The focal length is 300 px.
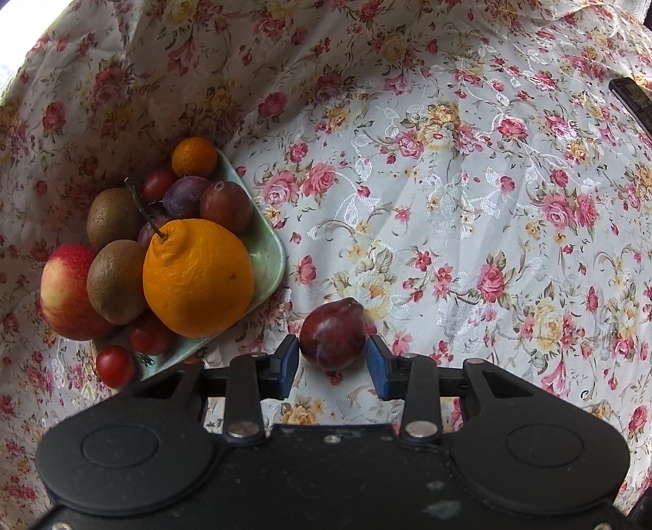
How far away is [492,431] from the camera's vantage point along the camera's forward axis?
51 mm

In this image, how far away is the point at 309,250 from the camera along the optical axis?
192 mm

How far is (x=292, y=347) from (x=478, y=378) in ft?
0.234

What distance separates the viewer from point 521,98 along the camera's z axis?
20.7 cm

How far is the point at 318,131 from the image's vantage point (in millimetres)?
224

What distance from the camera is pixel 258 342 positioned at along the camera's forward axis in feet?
0.611

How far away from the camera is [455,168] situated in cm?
19.6

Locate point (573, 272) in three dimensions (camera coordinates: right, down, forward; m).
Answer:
(0.166, 0.003, 0.163)

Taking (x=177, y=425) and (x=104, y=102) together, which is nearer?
(x=177, y=425)

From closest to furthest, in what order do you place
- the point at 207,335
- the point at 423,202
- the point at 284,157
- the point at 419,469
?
the point at 419,469 < the point at 207,335 < the point at 423,202 < the point at 284,157

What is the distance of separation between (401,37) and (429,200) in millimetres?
165

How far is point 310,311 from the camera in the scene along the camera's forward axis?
0.181 metres

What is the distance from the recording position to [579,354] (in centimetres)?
14.9

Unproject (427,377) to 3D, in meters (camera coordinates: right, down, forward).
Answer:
(0.026, 0.031, 0.080)

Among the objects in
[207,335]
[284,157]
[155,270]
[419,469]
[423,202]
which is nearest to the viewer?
[419,469]

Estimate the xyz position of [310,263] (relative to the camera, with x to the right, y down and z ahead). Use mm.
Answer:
(-15, -3, 190)

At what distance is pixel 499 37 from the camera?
227mm

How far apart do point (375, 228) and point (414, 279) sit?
41 millimetres

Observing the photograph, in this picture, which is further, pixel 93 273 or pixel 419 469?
pixel 93 273

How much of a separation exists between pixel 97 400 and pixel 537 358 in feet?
1.148

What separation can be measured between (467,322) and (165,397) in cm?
16.1

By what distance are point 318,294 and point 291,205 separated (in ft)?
0.217
